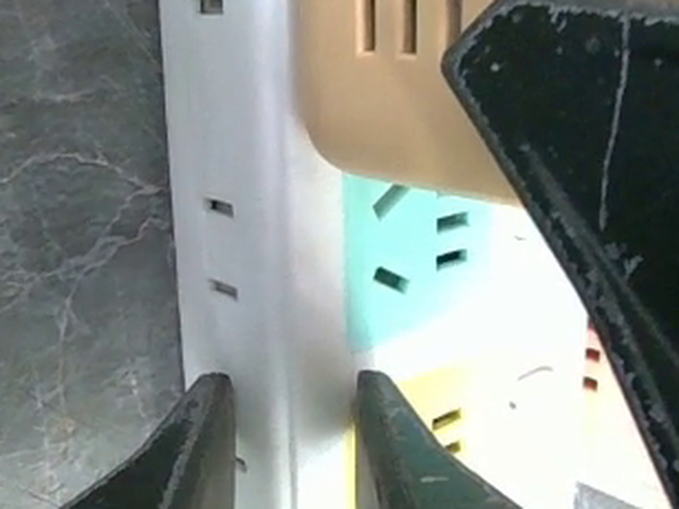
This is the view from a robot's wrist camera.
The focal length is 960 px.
1. I'm trying to figure out if the spot at (600, 327) or the spot at (316, 27) is closer to the camera. Which? Tell me briefly.
The spot at (600, 327).
2. Can you tell if the spot at (662, 391) is closer to the camera than the spot at (325, 98)?
yes
3. What is the distance between the camera and the spot at (214, 137)? Answer in a sentence.
That's 5.4 inches.
